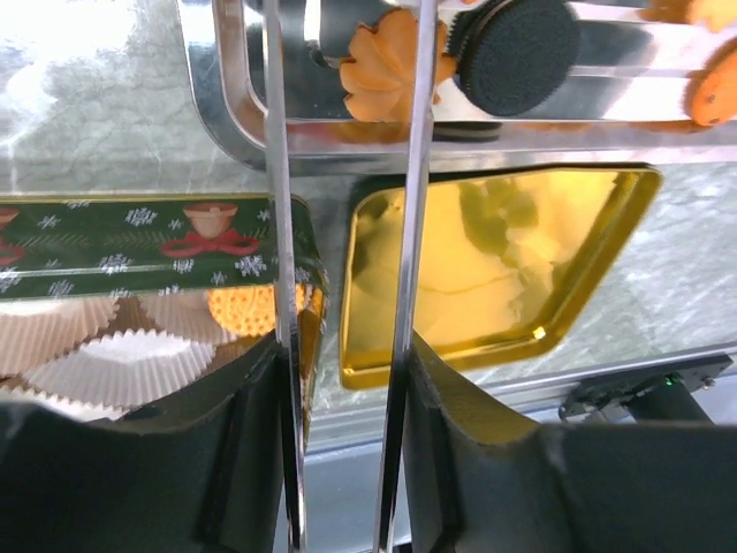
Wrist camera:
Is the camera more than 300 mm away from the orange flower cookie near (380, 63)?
No
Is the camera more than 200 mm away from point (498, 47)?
No
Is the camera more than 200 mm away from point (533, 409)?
Yes
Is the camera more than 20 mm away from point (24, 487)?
Yes
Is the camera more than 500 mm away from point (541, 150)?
No
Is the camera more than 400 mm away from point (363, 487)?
Yes
